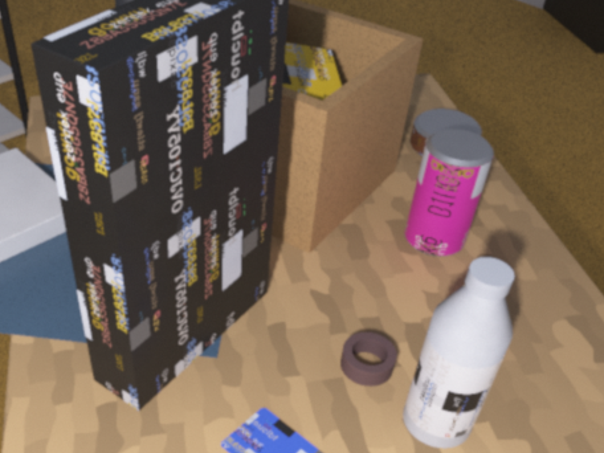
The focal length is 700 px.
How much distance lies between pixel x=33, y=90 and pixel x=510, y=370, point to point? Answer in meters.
2.29
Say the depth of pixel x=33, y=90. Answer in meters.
2.53
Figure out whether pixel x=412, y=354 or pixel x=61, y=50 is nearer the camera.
pixel x=61, y=50
